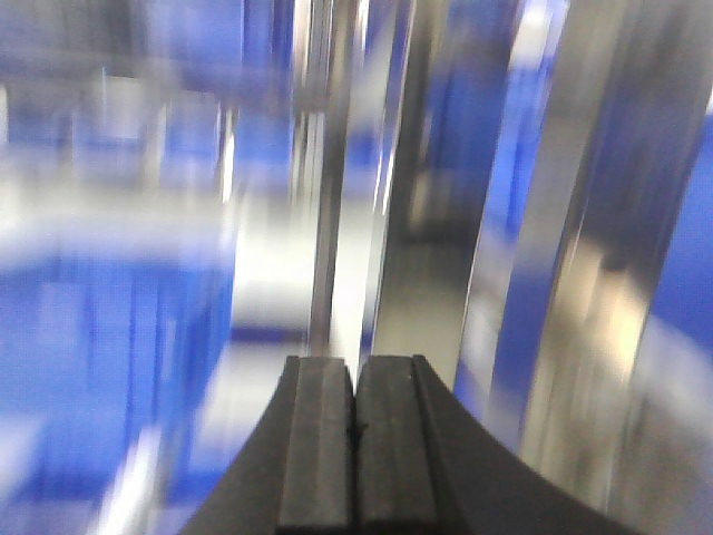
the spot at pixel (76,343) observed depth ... 0.548 metres.
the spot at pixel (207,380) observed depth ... 0.656 metres.
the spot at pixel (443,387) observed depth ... 0.102 metres.
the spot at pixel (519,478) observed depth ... 0.076 metres.
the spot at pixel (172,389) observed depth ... 0.576 metres.
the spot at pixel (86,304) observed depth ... 0.561 metres.
